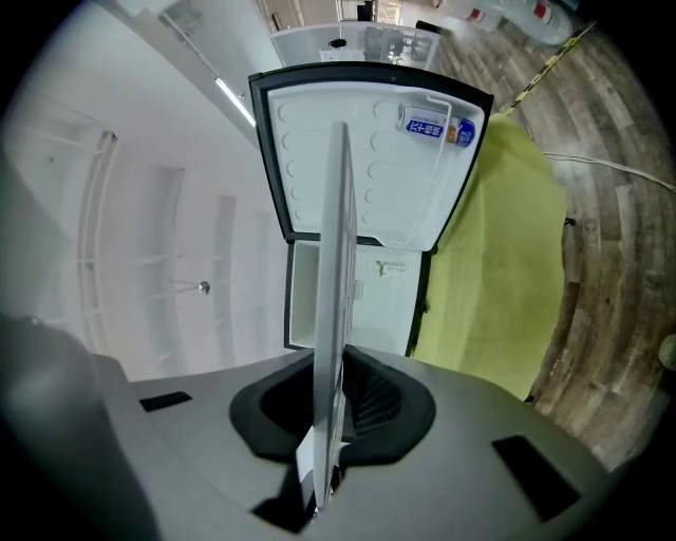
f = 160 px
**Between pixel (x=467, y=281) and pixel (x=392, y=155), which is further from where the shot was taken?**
pixel (x=467, y=281)

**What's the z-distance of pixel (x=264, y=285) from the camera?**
3.482 meters

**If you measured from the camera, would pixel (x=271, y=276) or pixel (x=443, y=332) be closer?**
pixel (x=443, y=332)

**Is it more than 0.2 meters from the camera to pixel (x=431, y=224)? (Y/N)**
Y

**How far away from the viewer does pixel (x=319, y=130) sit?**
0.248 meters

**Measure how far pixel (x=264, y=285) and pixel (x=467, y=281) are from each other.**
3.762 meters

